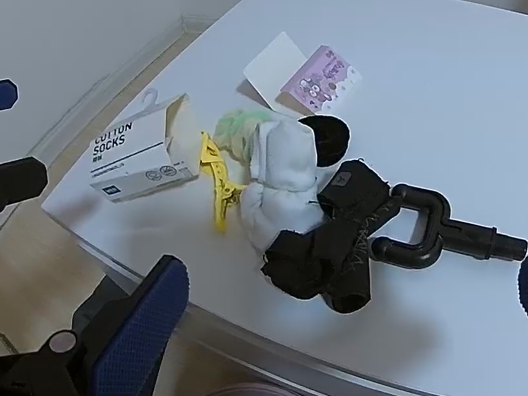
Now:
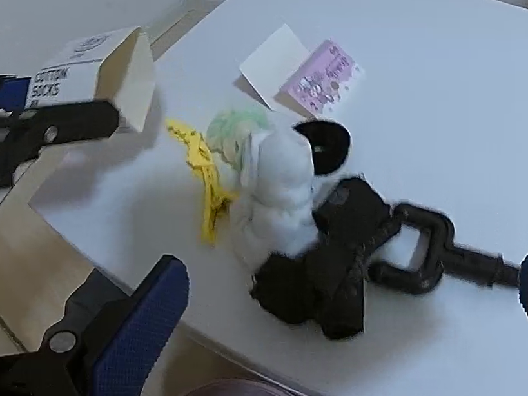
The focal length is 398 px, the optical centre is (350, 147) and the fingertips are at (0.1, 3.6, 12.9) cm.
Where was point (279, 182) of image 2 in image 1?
[287, 167]
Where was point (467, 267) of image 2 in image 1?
[464, 240]
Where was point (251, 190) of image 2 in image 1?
[260, 177]
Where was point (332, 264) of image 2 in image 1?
[339, 237]
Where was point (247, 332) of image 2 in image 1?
[258, 310]
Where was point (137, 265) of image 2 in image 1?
[145, 259]
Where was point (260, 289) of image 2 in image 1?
[270, 266]
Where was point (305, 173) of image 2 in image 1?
[310, 158]
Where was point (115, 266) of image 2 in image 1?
[127, 259]
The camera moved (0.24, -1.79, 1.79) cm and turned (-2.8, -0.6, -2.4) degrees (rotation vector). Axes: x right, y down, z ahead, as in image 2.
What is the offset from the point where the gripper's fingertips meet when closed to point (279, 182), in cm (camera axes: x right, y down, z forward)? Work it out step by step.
Same point in image 1: (287, 167)
Lens distortion: small
Without the rotation = (287, 167) rotated by (2.8, 0.6, 2.4) degrees = (291, 145)
Shift in y = 145 − 182 = -37 px
Pixels from centre = 145 − 147 = -2 px
Depth = (focal length × move down − pixels from centre × move ahead) / shift = (398 × (-1.79) − (-2) × 1.79) / (-37) = (-712.42 − (-3.58)) / (-37) = -708.84 / (-37) = 19.2 cm
Right of the camera = (x − centre x) × depth / focal length = (279 − 350) × 19.2 / 398 = -3.4 cm
Down from the camera = (y − centre y) × depth / focal length = (182 − 147) × 19.2 / 398 = 1.7 cm
Offset = (right, down, depth) − fingertips = (-3.4, 1.7, 19.2) − (0.1, 3.6, 12.9) = (-3.5, -1.9, 6.3) cm
Is that point where the fingertips would close? no
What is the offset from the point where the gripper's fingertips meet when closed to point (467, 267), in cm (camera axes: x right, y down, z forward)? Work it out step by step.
Same point in image 1: (464, 240)
Lens distortion: too large to triangulate
Estimated depth ≈ 18.6 cm
Right of the camera ≈ 5.8 cm
Down from the camera ≈ 6.0 cm
Offset = (right, down, depth) − fingertips = (5.8, 6.0, 18.6) − (0.1, 3.6, 12.9) = (5.7, 2.4, 5.7) cm
Is that point where the fingertips would close? no
